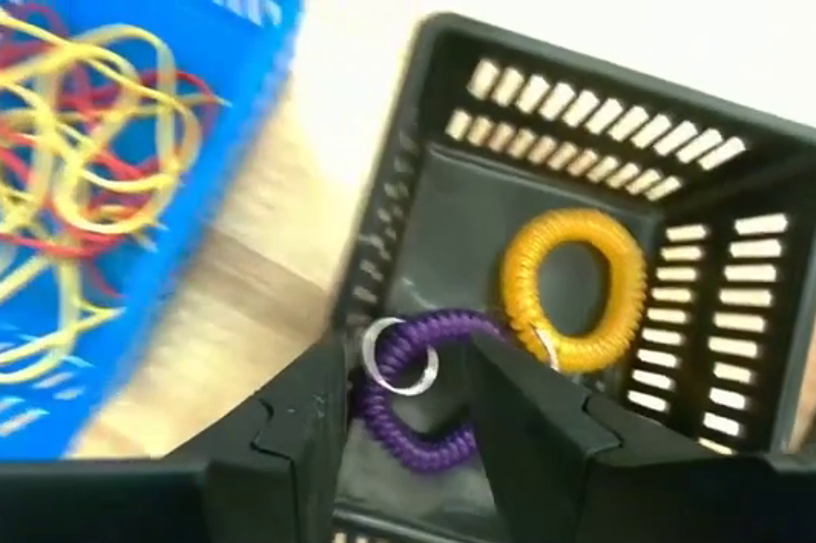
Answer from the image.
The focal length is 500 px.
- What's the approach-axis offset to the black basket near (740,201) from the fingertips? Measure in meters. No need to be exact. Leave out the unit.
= 0.05
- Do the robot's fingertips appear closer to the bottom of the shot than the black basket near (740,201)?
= yes
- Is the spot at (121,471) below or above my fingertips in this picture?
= below
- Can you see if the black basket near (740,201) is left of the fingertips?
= no
